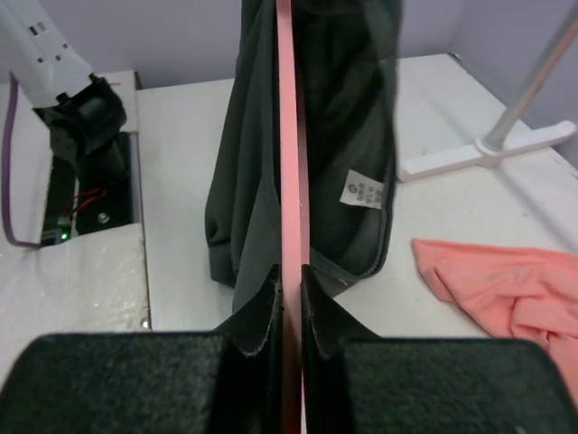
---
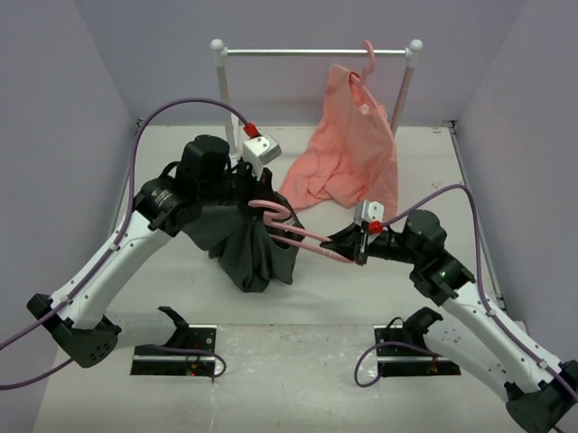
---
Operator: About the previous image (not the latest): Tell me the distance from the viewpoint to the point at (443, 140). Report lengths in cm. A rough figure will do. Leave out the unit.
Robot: 63
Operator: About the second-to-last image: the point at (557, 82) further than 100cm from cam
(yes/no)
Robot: no
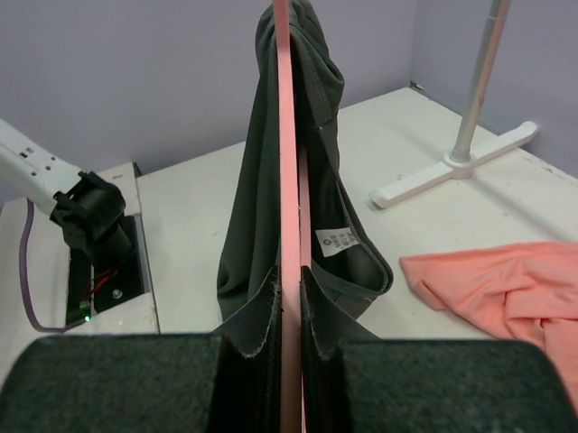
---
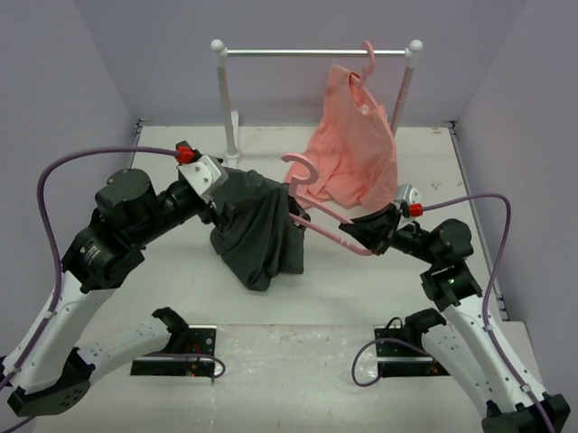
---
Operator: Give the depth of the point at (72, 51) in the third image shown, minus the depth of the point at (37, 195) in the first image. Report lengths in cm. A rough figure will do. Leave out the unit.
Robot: 13
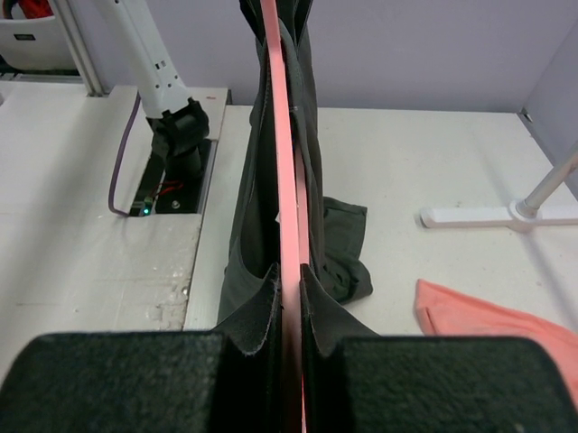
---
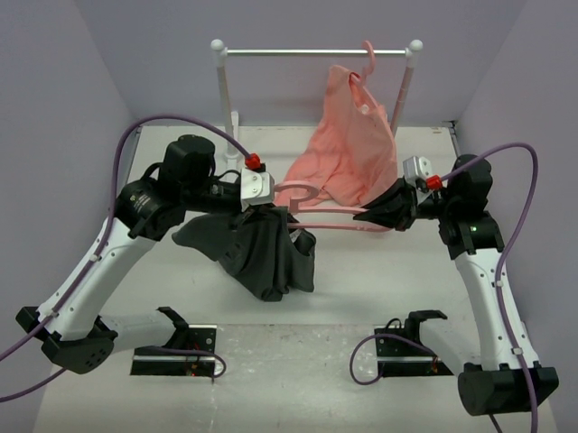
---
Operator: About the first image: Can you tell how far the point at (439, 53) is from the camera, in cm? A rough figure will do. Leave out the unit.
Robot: 88
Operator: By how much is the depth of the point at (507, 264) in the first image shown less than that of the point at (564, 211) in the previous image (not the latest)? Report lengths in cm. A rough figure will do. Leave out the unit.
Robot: 17
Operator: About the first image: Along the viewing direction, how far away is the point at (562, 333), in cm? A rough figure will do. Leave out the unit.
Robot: 37
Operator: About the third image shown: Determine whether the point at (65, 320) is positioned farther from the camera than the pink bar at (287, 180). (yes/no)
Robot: yes
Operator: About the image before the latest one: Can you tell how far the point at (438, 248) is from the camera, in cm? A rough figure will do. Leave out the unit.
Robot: 59
